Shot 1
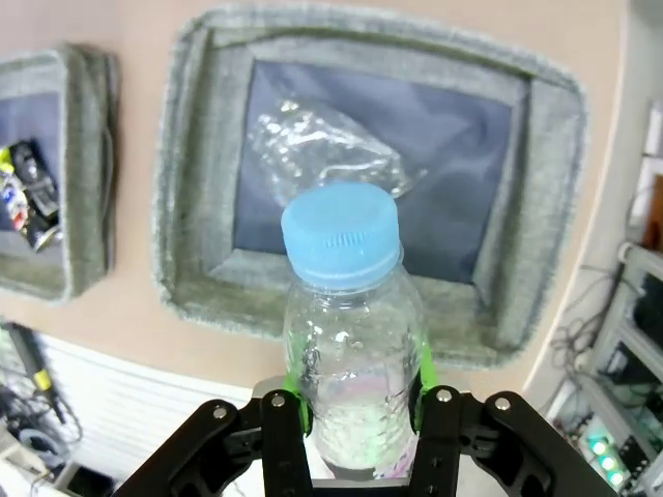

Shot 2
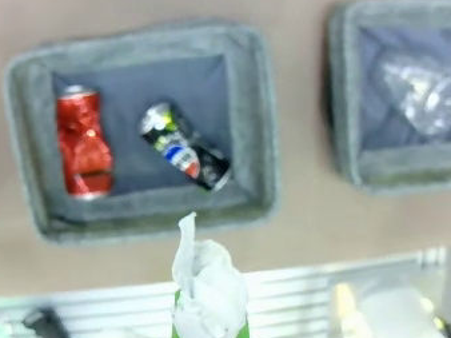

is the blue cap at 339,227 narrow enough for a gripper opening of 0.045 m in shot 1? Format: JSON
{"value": true}

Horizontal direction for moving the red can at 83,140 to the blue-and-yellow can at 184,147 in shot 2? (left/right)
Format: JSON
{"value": "right"}

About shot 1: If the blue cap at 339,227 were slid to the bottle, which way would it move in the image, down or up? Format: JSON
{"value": "down"}

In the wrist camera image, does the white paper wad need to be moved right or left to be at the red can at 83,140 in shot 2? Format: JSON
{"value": "left"}

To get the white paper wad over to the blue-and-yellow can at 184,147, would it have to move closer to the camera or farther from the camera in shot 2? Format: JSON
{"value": "farther"}

